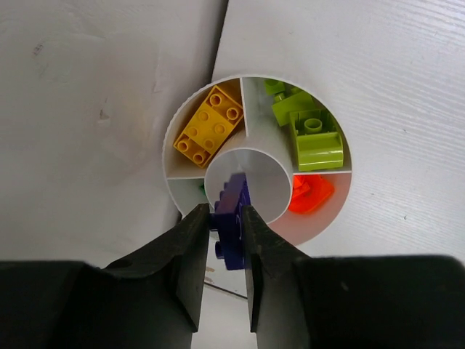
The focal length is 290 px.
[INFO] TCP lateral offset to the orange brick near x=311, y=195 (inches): right 3.0
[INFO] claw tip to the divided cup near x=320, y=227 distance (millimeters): 113
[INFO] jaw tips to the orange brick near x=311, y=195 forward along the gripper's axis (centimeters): 7.2
